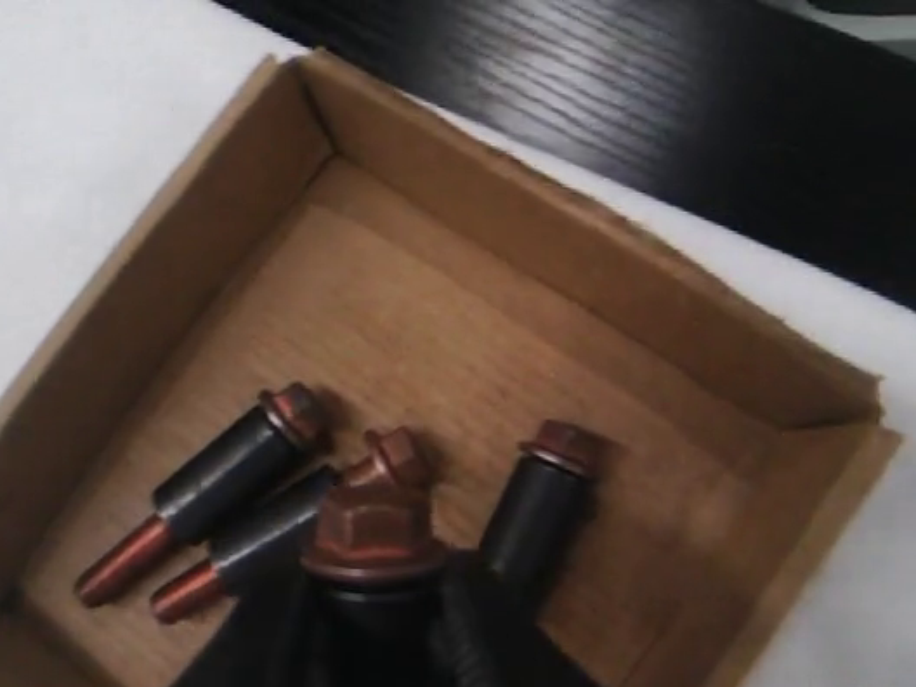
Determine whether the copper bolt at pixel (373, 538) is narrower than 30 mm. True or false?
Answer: True
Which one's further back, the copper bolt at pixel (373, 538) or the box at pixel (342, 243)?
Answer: box
